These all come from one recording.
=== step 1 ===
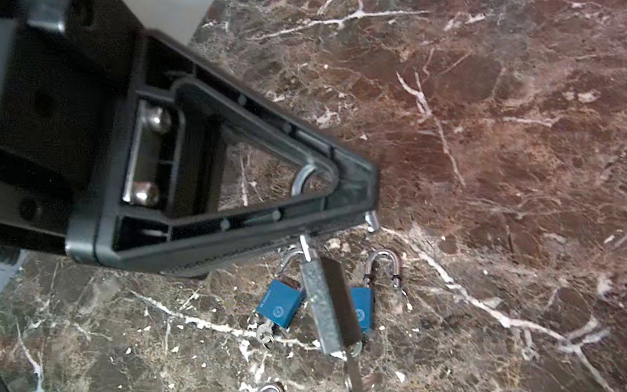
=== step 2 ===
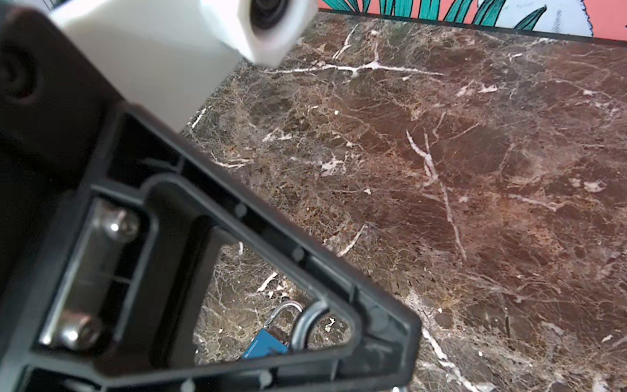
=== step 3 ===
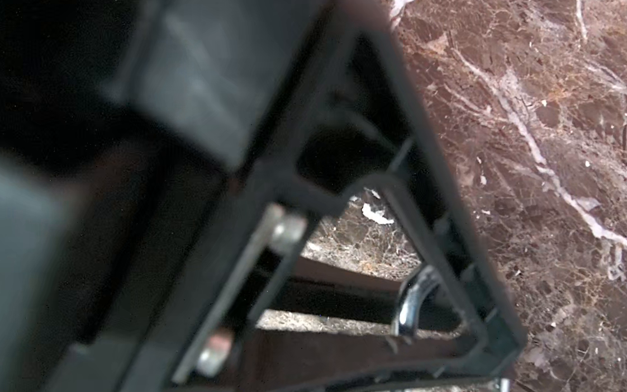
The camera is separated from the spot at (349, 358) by 2.7 in.
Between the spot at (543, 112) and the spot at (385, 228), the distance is 5.0 in.
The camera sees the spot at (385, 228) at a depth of 9.3 in.
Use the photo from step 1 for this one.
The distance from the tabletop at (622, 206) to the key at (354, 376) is 9.5 in.
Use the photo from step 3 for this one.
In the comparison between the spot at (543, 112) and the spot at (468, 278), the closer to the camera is the spot at (468, 278).
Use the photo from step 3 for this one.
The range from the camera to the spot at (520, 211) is 9.1 in.
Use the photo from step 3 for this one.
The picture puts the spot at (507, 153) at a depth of 9.5 in.
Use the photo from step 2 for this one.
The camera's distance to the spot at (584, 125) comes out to 14.2 in.
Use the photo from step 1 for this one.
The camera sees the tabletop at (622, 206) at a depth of 10.7 in.
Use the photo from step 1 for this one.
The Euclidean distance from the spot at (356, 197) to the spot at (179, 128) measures 2.3 in.
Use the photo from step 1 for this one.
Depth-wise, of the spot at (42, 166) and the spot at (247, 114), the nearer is the spot at (42, 166).
